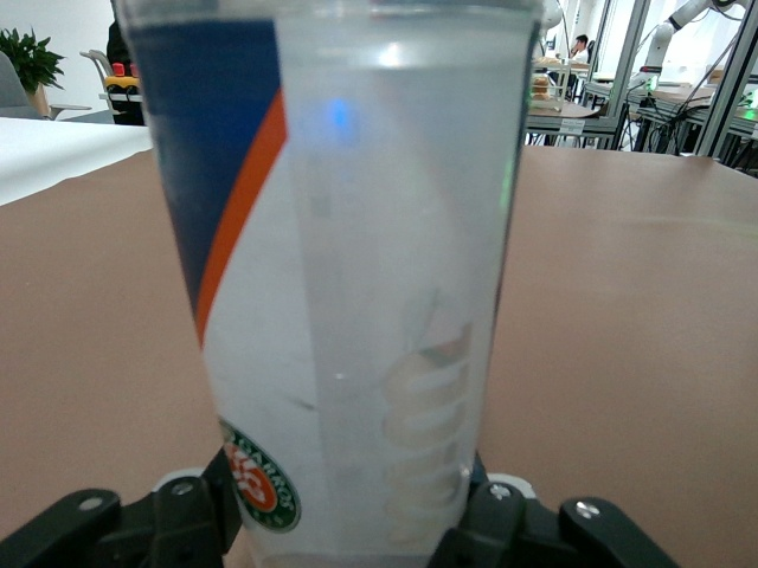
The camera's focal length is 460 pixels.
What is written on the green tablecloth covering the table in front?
The table surface in front is plain brown, not green, and no writing is visible on it.
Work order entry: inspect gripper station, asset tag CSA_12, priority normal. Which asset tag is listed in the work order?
CSA_12
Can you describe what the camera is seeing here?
A translucent container is close to the camera between two black gripper fingers, above a brown tabletop. Behind it is a bright room with a plant and chair on the left, and a white robot arm, metal framing and cables on the right.
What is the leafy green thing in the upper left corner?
It is a potted plant.
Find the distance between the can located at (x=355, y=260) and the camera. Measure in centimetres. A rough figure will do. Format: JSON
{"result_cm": 8}
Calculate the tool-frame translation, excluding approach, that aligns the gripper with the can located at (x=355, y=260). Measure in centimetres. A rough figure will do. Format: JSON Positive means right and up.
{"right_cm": 1, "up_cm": 7}
